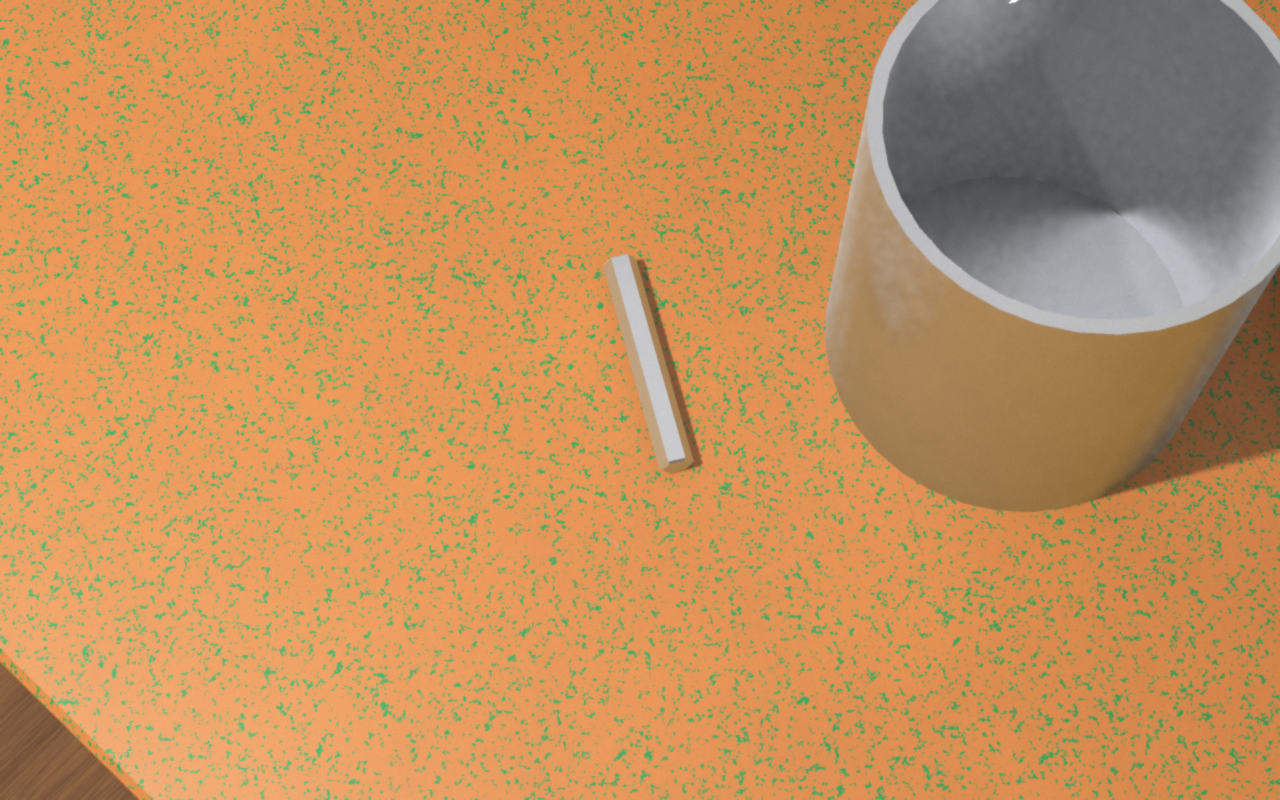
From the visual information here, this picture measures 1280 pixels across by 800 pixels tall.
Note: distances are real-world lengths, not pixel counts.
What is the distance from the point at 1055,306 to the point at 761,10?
0.353 feet

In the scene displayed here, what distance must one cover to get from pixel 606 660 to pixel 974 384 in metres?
0.105

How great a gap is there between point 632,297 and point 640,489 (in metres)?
0.046

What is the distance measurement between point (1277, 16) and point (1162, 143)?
8.5cm

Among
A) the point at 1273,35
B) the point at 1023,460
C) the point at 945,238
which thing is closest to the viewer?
the point at 1273,35

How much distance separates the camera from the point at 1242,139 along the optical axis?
450 millimetres

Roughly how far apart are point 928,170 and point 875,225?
87 mm

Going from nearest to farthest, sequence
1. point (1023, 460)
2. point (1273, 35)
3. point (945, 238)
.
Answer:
1. point (1273, 35)
2. point (1023, 460)
3. point (945, 238)

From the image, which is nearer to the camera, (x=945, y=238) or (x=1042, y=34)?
(x=1042, y=34)

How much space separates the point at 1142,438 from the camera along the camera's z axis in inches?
18.21

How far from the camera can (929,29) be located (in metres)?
0.438

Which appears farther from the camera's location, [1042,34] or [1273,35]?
[1042,34]

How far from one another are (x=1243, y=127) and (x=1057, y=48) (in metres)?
0.044

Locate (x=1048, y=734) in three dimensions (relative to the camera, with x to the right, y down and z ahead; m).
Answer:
(0.089, 0.073, 0.470)

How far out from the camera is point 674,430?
49.0 centimetres

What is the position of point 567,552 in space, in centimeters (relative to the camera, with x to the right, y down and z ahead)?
(-1.6, 3.4, 48.6)

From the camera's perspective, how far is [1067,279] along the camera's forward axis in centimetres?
50.9

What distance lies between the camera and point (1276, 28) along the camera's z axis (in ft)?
1.774

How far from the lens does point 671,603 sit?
0.481 metres

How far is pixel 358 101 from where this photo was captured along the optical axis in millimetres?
531

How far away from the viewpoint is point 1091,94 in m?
0.480

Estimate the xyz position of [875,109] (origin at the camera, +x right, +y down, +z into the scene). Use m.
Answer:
(0.046, -0.057, 0.419)

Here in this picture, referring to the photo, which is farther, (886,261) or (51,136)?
(51,136)
